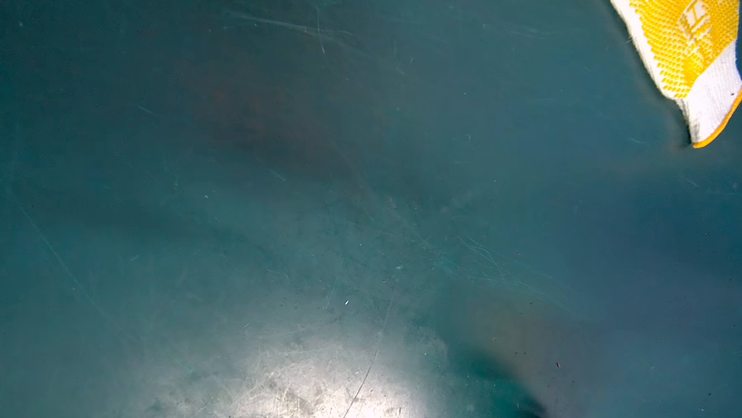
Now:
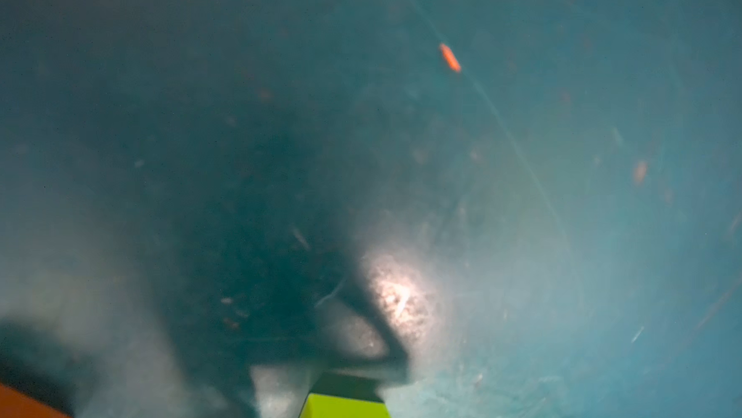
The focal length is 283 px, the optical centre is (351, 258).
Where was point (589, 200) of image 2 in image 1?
[591, 393]
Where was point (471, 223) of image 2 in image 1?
[561, 397]
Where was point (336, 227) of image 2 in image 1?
[530, 395]
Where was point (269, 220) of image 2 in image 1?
[517, 391]
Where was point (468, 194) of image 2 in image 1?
[561, 388]
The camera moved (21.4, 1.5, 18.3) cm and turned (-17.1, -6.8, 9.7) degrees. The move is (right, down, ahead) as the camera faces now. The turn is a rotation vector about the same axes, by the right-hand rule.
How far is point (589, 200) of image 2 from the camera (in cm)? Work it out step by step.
In image 1: (591, 393)
Lens distortion: small, but non-square pixels can throw off triangulation
Estimated depth ≈ 9.3 cm
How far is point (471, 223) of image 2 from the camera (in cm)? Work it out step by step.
In image 1: (561, 397)
Lens distortion: small, but non-square pixels can throw off triangulation
Estimated depth ≈ 8.6 cm
